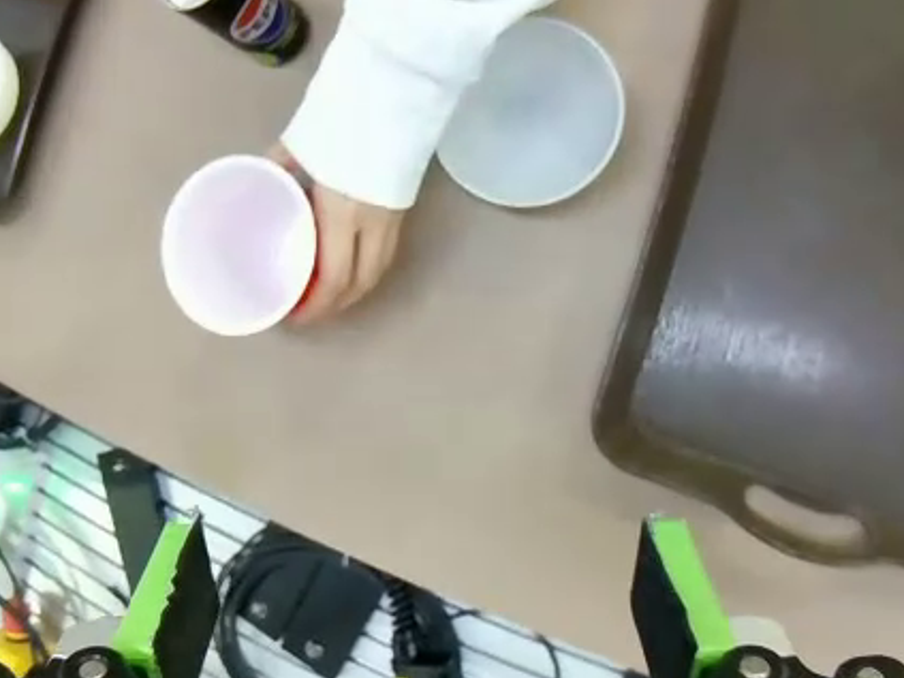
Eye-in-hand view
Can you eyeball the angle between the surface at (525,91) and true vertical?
83°
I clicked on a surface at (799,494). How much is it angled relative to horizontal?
4°
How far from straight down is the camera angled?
15°
